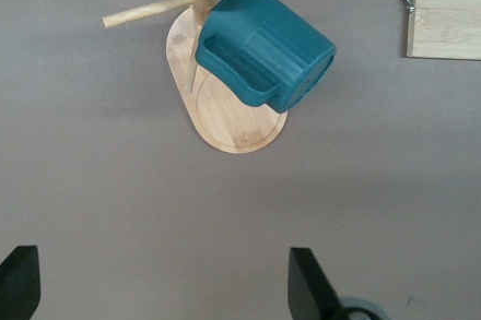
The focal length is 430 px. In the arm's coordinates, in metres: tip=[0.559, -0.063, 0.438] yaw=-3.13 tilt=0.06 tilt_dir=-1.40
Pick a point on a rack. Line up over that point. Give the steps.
Rack: pixel (236, 125)
Going straight down, the gripper lands at: (187, 147)
Offset right in the image ≈ 0.070 m
Offset up in the image ≈ 0.031 m
Image right, in the arm's axes = (cos(yaw), sin(yaw)) = (cos(-3.13), sin(-3.13)) = (-1.000, -0.012)
Image up, in the arm's axes = (-sin(yaw), cos(yaw)) = (0.012, -1.000)
Move = offset right × image right + offset up × image up = 0.070 × (-1.000, -0.012) + 0.031 × (0.012, -1.000) = (-0.070, -0.032) m
New position = tip + move = (0.559, -0.063) + (-0.070, -0.032) = (0.489, -0.095) m
Distance to move = √((-0.070)² + (-0.032)²) = 0.077 m
Lined up before the move (within 0.02 m)? 0.077 ≥ 0.02, so no
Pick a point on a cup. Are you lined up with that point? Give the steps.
Cup: pixel (269, 47)
Going straight down, the gripper lands at: (187, 147)
Offset right in the image ≈ 0.072 m
Offset up in the image ≈ 0.108 m
Image right, in the arm's axes = (cos(yaw), sin(yaw)) = (cos(-3.13), sin(-3.13)) = (-1.000, -0.012)
Image up, in the arm's axes = (-sin(yaw), cos(yaw)) = (0.012, -1.000)
Move = offset right × image right + offset up × image up = 0.072 × (-1.000, -0.012) + 0.108 × (0.012, -1.000) = (-0.071, -0.109) m
New position = tip + move = (0.559, -0.063) + (-0.071, -0.109) = (0.488, -0.172) m
Distance to move = √((-0.071)² + (-0.109)²) = 0.130 m
Lined up (within 0.02 m)? 0.130 ≥ 0.02, so no
